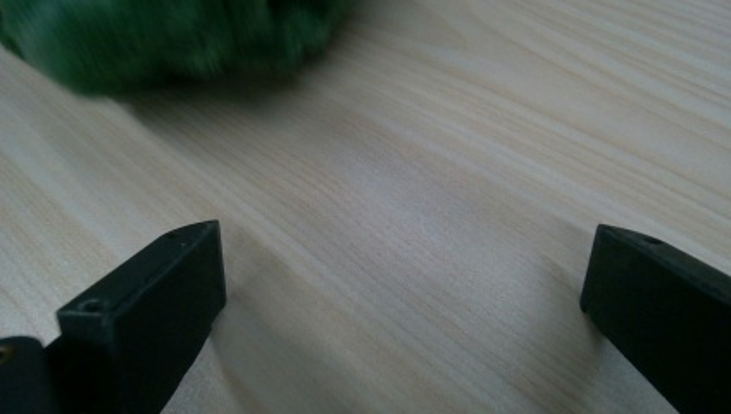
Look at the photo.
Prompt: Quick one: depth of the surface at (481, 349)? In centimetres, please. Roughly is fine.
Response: Looks like 9 centimetres.

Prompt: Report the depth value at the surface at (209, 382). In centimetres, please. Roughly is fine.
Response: It's roughly 9 centimetres from the lens.

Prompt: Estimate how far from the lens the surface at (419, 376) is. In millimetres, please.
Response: 91 millimetres.

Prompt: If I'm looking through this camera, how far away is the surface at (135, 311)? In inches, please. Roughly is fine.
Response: The camera is 2 inches from the surface at (135, 311).

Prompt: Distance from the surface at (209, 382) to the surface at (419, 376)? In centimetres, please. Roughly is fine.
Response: About 5 centimetres.

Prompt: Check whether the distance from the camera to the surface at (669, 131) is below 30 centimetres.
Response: yes

